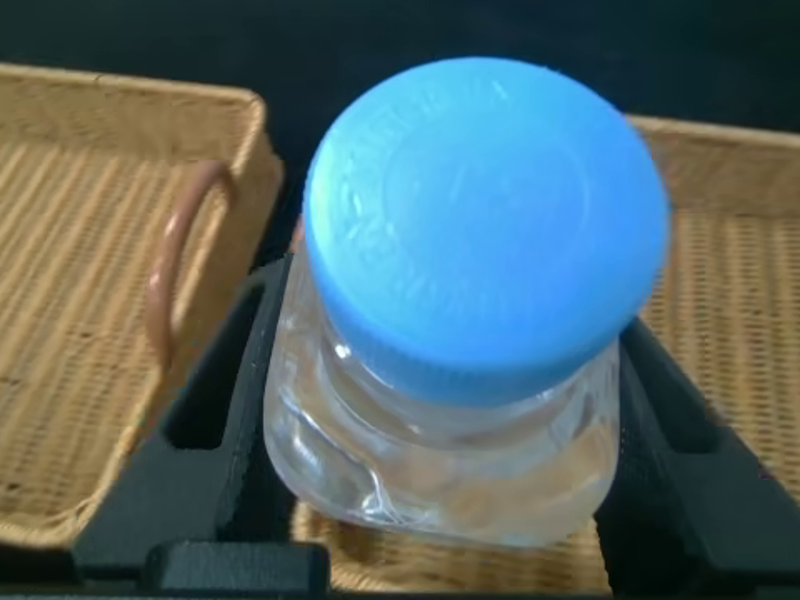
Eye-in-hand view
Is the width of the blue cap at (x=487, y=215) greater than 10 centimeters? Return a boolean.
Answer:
false
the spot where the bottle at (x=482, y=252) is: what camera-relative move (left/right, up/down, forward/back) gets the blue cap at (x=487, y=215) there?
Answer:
0.1 centimeters left, 0.5 centimeters down and 0.2 centimeters back
